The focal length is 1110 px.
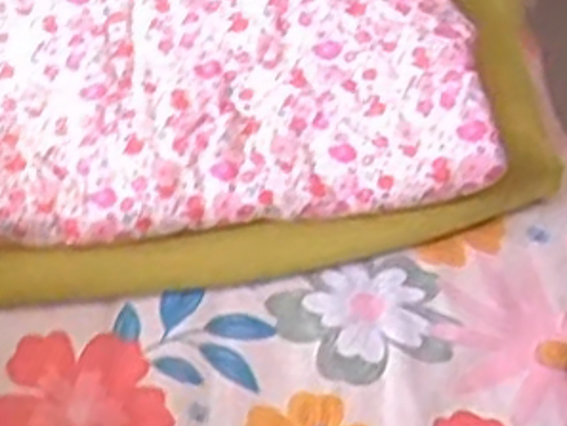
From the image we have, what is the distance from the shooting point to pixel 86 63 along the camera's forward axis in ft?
2.191

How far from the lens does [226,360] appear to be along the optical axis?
0.662 meters

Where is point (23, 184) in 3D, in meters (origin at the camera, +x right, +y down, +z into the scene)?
(-0.150, -0.016, 0.633)

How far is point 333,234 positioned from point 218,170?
85 mm

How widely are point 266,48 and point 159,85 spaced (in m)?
0.070

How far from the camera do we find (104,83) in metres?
0.666

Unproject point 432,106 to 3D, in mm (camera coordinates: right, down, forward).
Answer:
(86, -63, 675)

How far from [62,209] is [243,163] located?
0.111m

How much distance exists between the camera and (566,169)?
2.428 feet

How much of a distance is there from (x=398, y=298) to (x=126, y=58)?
0.220 m

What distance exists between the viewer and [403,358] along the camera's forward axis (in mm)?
667

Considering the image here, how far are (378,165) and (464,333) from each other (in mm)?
112

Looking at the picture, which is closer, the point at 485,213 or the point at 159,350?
the point at 159,350

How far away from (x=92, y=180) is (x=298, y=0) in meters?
0.173

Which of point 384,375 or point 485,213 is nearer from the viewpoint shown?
point 384,375

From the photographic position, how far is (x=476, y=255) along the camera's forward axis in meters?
0.717

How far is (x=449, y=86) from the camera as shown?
2.223 ft

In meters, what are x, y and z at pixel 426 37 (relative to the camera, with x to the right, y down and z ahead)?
(0.084, -0.106, 0.686)

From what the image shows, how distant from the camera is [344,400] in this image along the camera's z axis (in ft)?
2.145

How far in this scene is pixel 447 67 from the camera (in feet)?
2.238
